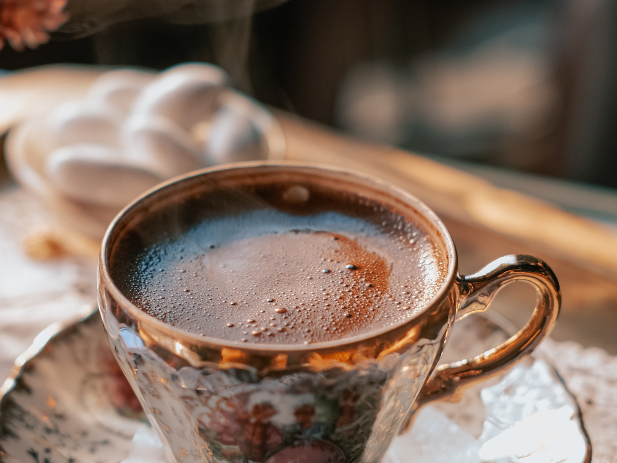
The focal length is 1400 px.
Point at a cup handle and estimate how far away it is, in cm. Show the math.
Location: (510, 347)
Edges: (421, 405), (542, 260)
Size in pixels = √((542 − 421)² + (405 − 260)²) = 189 px
True size ≈ 3.7 cm
Depth = focal length × true size ÷ size in pixels = 1400 × 3.7 ÷ 189 = 27.4 cm
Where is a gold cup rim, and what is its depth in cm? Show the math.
Location: (274, 349)
Edges: (103, 276), (456, 253)
Size in pixels = √((456 − 103)² + (276 − 253)²) = 354 px
True size ≈ 6.5 cm
Depth = focal length × true size ÷ size in pixels = 1400 × 6.5 ÷ 354 = 25.7 cm
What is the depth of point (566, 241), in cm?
37.2
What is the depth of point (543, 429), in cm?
28.1
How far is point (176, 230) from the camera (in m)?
0.289
